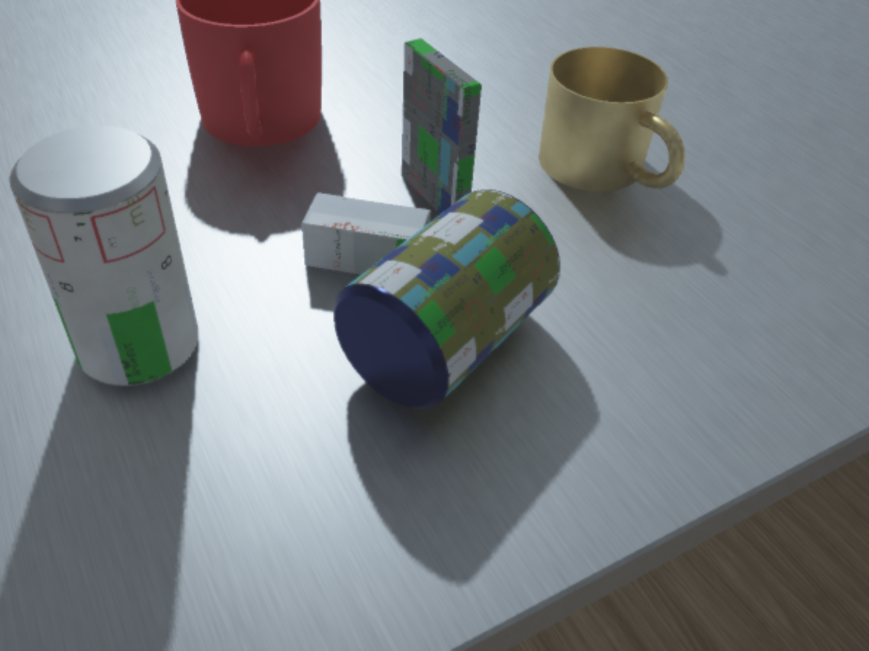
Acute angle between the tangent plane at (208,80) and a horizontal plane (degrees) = 88
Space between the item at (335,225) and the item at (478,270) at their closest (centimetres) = 0.5
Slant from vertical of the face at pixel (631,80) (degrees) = 1
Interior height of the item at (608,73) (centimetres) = 6.6
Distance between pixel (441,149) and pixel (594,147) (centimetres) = 10.9
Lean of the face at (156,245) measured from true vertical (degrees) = 0
